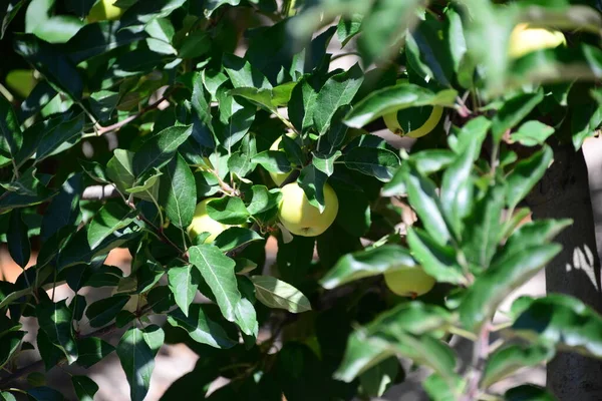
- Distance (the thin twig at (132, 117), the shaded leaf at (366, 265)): 0.6 metres
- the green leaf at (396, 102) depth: 1.1 metres
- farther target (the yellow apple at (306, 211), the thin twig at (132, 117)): The thin twig
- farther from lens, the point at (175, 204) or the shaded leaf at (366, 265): The point at (175, 204)
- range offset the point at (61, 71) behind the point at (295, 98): 0.2 metres
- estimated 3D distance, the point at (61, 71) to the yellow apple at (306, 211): 0.4 metres
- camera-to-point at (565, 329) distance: 1.0 metres
